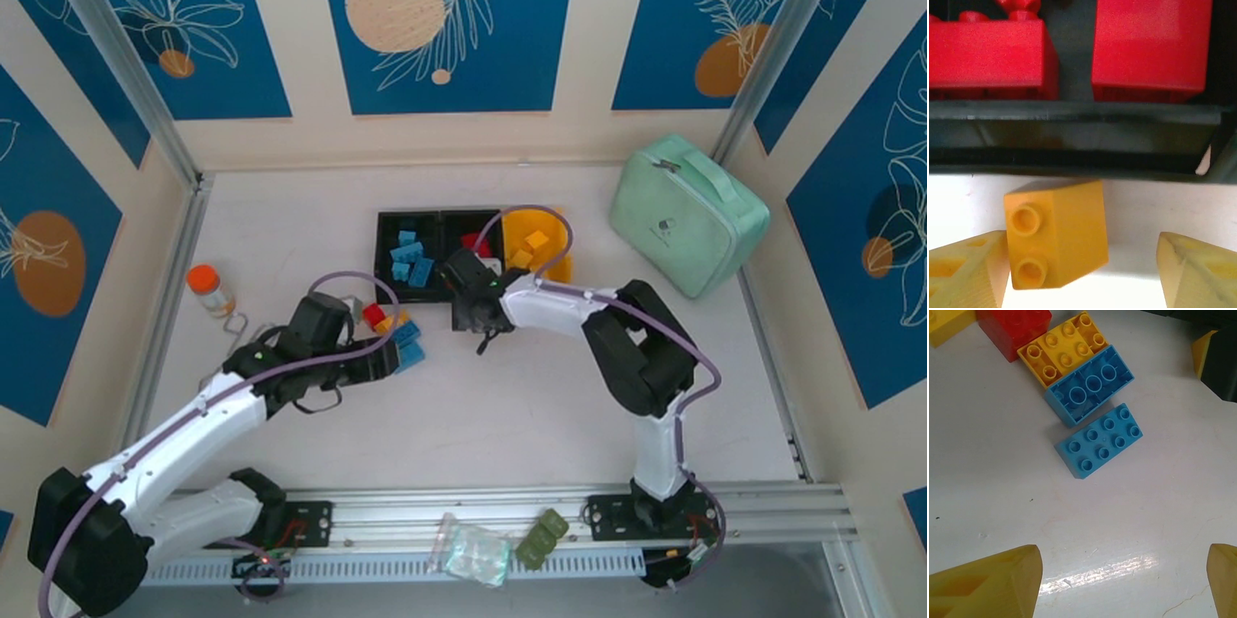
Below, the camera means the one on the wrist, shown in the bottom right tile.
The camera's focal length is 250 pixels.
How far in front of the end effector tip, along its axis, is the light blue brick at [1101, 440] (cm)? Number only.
11.2
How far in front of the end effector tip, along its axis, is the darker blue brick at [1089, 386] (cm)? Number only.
12.8
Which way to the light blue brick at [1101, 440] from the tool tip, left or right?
left
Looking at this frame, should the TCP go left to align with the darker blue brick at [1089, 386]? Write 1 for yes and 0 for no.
1
